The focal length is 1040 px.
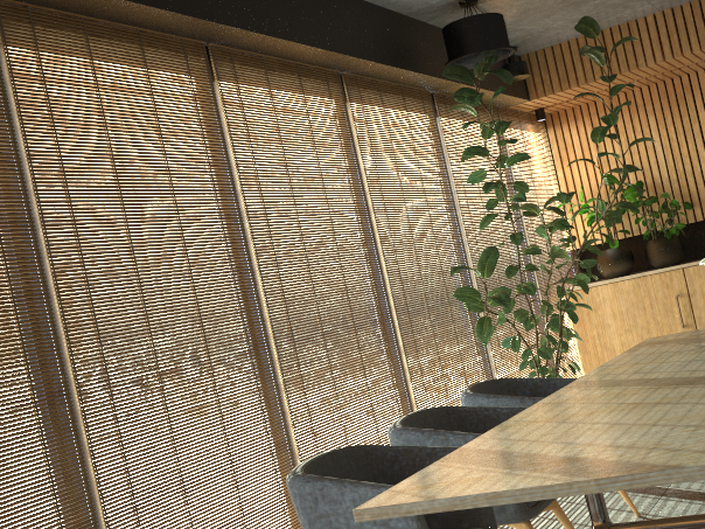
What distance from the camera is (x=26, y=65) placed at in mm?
4432

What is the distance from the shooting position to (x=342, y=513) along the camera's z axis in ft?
12.9

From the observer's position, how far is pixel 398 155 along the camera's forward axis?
24.3ft

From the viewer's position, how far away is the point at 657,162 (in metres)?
10.2

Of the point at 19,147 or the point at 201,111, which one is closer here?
the point at 19,147

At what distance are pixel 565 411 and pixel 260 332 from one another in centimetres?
196

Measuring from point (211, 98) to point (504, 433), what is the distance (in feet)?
8.61

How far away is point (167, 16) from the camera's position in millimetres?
5043

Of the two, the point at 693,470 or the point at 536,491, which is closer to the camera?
the point at 693,470

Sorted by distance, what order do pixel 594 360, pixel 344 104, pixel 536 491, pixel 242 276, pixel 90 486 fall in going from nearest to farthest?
1. pixel 536 491
2. pixel 90 486
3. pixel 242 276
4. pixel 344 104
5. pixel 594 360

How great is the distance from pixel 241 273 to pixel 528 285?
3.14 m

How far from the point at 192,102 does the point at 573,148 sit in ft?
19.8

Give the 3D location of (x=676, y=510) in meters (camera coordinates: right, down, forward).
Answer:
(1.84, 1.40, 5.74)

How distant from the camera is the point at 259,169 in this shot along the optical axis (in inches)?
228

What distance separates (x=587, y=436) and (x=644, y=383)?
42.9 inches

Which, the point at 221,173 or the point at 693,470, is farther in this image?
the point at 221,173

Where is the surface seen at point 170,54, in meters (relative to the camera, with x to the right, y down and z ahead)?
(-0.91, -1.06, 5.32)

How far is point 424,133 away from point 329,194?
200cm

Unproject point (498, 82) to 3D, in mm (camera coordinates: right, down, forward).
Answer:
(1270, -1577, 8914)

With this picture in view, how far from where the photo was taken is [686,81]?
9.94 meters

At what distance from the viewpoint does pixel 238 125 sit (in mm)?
5710

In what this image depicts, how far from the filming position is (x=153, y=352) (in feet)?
15.5

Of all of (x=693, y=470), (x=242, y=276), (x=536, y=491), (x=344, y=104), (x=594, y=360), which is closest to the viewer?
(x=693, y=470)
